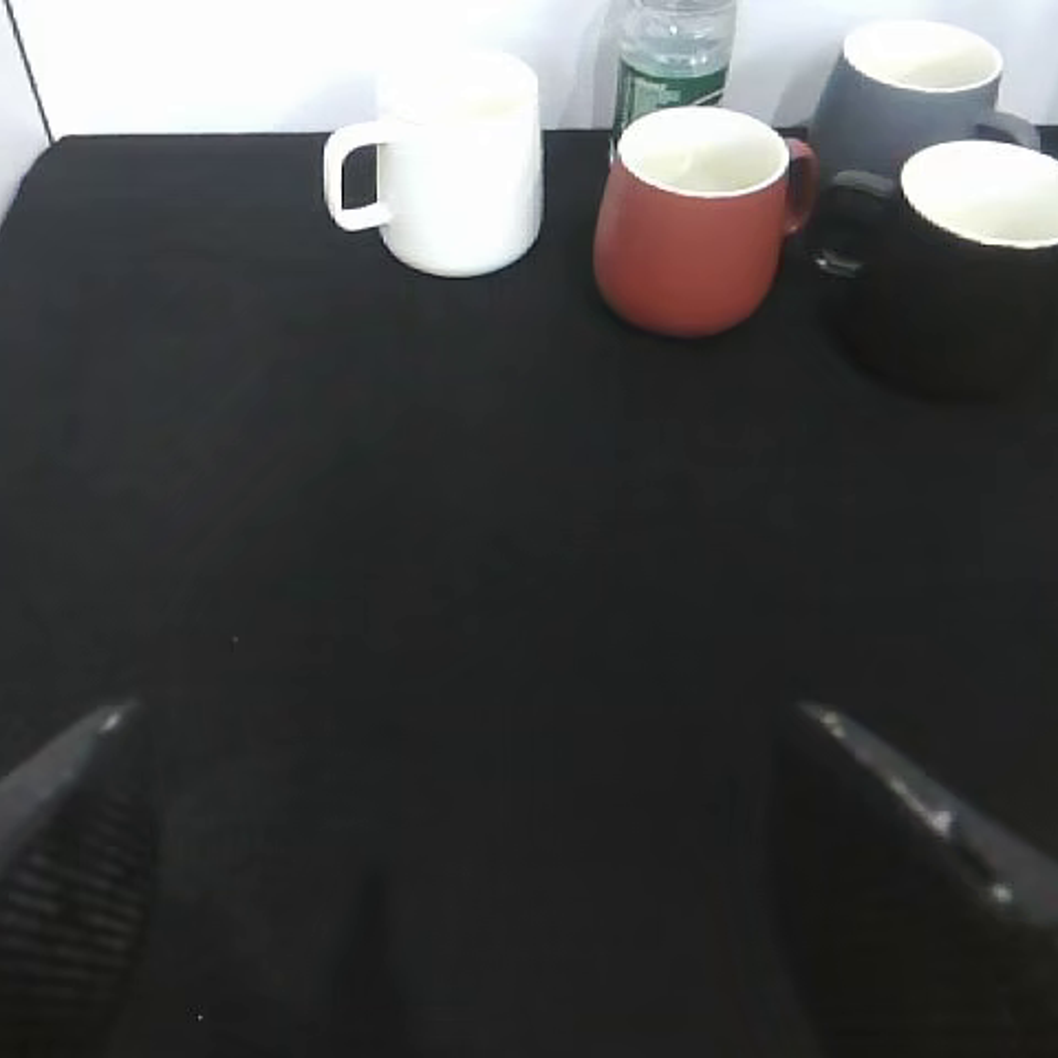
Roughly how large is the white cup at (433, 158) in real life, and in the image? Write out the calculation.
Real size ≈ 11.3 cm
Edge pixels: (433, 56), (433, 272)
Size in the image = 272 − 56 = 216 px
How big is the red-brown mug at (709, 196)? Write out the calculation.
Real size ≈ 10.8 cm
Edge pixels: (670, 333), (733, 113)
Size in the image = √((733 − 670)² + (333 − 113)²) = 229 px
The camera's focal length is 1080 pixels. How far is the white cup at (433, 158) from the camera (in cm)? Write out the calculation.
Depth = focal length × real size ÷ size in the image = 1080 × 11.3 ÷ 216 = 56.5 cm
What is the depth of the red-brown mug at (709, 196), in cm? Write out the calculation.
Depth = focal length × real size ÷ size in the image = 1080 × 10.8 ÷ 229 = 50.9 cm
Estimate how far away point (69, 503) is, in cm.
45.3
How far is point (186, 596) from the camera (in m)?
0.417
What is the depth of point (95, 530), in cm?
44.3
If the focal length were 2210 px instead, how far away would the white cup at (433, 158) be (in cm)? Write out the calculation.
Depth = focal length × real size ÷ size in the image = 2210 × 11.3 ÷ 216 = 115.6 cm
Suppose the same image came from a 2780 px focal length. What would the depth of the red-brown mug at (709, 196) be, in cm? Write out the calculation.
Depth = focal length × real size ÷ size in the image = 2780 × 10.8 ÷ 229 = 131.1 cm
